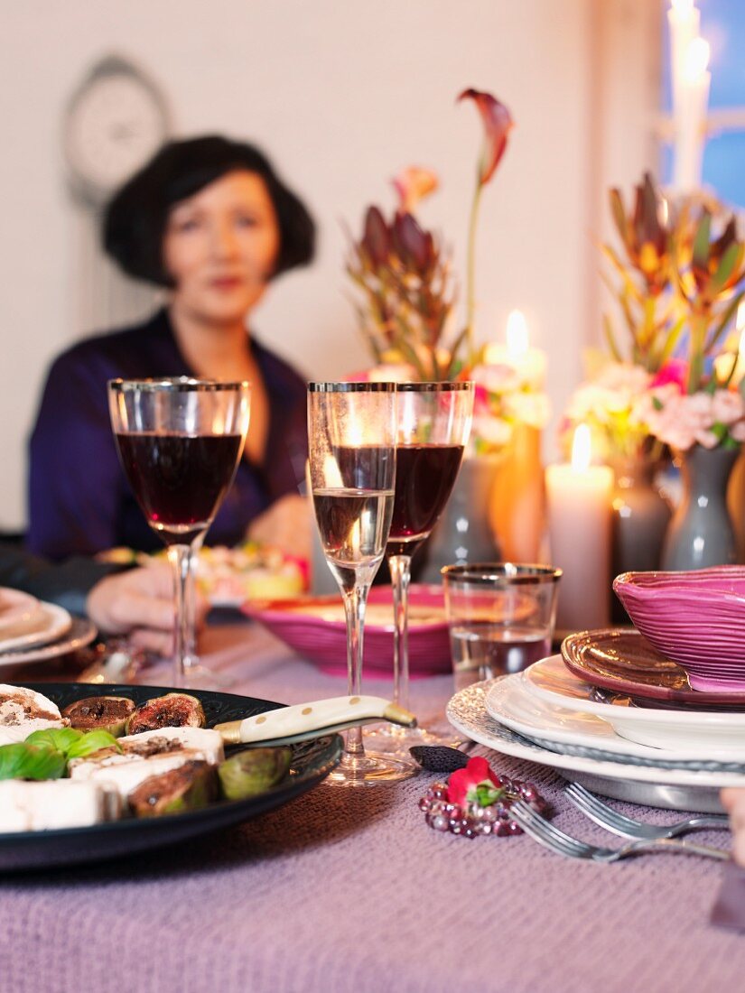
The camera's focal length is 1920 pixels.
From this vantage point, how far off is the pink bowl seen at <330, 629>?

1354 millimeters

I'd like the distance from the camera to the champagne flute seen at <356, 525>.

1057 millimeters

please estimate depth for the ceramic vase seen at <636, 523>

1592 millimeters

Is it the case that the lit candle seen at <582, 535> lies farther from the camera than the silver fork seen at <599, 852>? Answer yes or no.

yes

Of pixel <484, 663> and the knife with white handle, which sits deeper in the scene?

pixel <484, 663>

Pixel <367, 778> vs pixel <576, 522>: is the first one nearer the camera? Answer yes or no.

yes

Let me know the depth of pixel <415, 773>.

1068 millimeters

